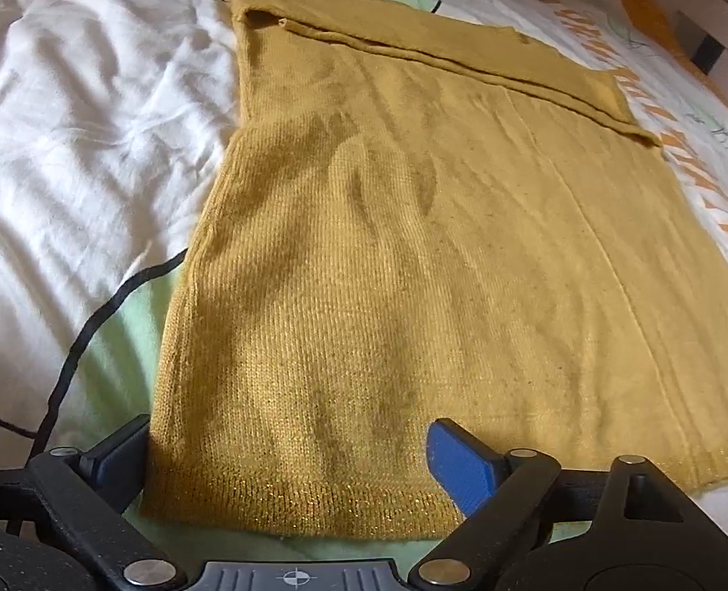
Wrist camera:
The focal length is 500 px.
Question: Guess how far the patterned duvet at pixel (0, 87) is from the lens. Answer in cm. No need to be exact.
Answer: Its depth is about 18 centimetres.

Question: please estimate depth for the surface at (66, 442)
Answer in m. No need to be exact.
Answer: Around 0.11 metres.

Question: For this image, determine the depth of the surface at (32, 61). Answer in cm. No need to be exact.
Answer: 20 centimetres or so.

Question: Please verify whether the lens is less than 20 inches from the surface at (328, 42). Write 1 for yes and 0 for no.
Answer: 1

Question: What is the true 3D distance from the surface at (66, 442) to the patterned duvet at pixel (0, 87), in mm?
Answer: approx 185 millimetres

